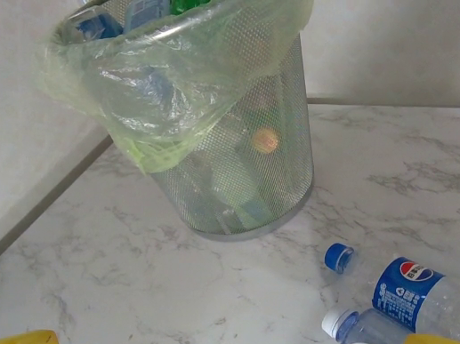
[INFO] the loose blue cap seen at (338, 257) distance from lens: 373 millimetres
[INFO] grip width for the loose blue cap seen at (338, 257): 25 millimetres
